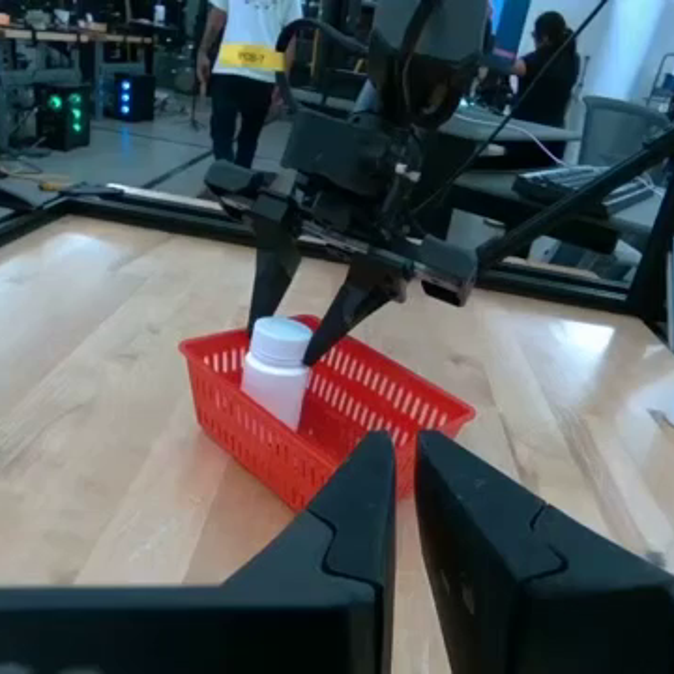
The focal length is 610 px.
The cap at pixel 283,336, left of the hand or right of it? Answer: left
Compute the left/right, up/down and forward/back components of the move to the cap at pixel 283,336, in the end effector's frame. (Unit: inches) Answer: 1.9 inches left; 2.6 inches down; 9.8 inches forward
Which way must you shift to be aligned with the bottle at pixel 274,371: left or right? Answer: left
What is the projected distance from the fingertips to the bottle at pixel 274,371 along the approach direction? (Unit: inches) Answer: 9.4 inches
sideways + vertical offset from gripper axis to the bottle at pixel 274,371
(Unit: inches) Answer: 2.1 inches left; 3.3 inches down
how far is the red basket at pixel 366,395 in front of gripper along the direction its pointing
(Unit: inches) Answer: 11.0 inches
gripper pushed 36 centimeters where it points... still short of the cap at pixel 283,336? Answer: no
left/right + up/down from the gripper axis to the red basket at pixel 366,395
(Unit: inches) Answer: 0.1 inches right; 4.7 inches down
